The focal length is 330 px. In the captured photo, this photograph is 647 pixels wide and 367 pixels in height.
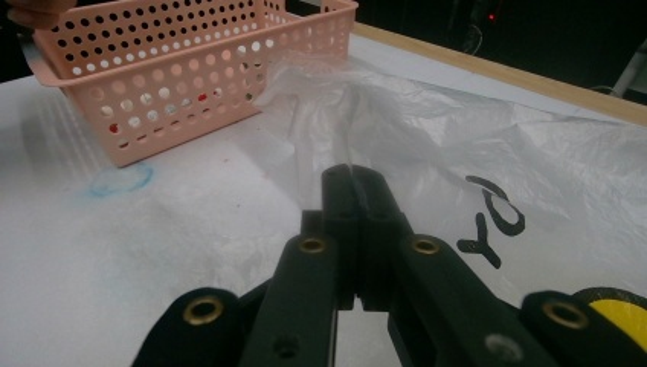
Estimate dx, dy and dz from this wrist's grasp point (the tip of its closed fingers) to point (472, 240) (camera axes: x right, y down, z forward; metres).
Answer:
(0.083, 0.026, 0.089)

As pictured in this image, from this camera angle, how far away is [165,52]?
1.417ft

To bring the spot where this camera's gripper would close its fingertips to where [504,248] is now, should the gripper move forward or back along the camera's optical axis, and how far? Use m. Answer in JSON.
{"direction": "forward", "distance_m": 0.087}

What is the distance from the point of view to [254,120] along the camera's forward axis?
0.335m

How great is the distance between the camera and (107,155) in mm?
269

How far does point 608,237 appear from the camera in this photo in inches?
7.95

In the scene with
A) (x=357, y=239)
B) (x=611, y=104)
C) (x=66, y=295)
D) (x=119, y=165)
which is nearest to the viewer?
(x=357, y=239)

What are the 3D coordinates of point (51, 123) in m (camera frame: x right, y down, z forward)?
(-0.280, -0.063, 0.339)

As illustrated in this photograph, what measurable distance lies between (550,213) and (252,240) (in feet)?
0.648

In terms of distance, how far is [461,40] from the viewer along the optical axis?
1.688 metres

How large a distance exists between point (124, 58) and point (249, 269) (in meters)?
0.353

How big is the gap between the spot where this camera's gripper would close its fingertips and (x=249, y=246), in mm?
125

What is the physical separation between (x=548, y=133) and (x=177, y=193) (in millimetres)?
279

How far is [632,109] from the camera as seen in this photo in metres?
0.360

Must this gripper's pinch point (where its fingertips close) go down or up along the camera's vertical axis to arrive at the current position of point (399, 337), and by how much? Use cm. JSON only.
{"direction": "down", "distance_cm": 2.5}

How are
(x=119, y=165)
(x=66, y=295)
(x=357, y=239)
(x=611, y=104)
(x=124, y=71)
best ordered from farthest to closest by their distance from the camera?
1. (x=611, y=104)
2. (x=119, y=165)
3. (x=124, y=71)
4. (x=66, y=295)
5. (x=357, y=239)

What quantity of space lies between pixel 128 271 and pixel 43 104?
11.35 inches

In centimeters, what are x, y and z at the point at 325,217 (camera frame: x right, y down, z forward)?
(0.1, 0.8, 8.1)

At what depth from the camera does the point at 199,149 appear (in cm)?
30.0

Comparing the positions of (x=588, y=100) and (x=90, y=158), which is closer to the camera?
(x=90, y=158)

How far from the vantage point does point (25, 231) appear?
0.233 m

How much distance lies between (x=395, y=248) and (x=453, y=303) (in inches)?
0.77

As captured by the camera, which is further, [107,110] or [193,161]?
[193,161]

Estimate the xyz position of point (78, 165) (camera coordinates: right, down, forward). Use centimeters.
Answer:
(-21.3, -1.6, 28.7)

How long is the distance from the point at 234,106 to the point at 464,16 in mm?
1685

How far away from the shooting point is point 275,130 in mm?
320

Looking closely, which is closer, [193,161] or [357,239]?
[357,239]
